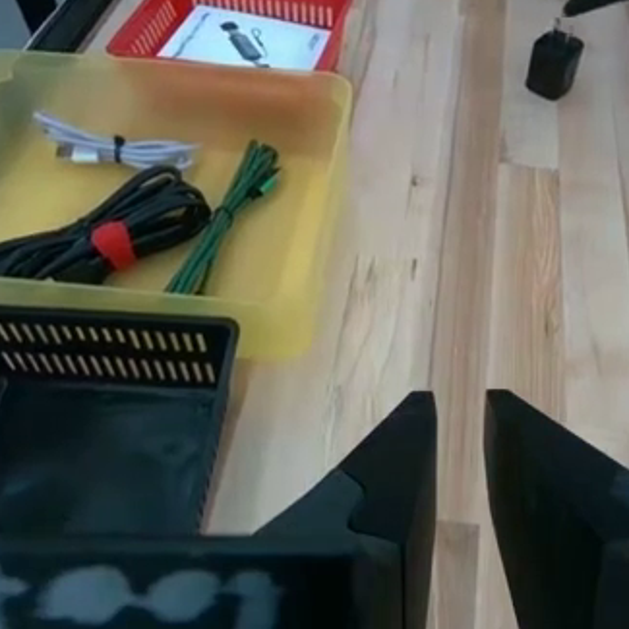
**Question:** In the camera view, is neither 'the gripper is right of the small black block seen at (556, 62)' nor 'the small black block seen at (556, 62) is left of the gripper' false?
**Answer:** no

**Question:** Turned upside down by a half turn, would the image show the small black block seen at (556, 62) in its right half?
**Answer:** no

